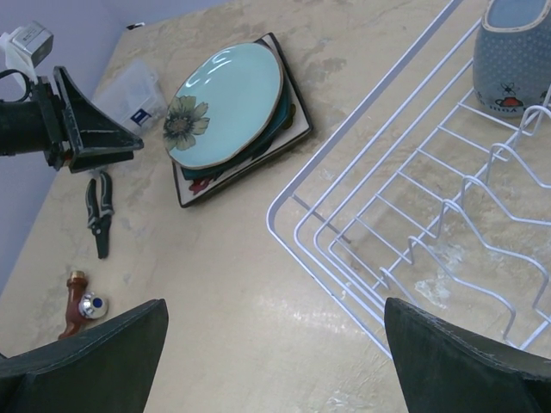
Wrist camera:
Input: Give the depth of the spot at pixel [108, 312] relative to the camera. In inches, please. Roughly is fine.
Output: It's 21 inches away.
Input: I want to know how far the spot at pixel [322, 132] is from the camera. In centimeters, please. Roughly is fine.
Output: Estimated at 46 centimeters.
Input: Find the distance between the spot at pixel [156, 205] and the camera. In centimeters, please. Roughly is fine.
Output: That's 57 centimeters.
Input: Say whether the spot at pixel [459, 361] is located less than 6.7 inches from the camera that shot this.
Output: Yes
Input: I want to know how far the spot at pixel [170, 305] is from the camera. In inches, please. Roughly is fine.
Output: About 19 inches.
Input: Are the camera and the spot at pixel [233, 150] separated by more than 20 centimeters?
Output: Yes
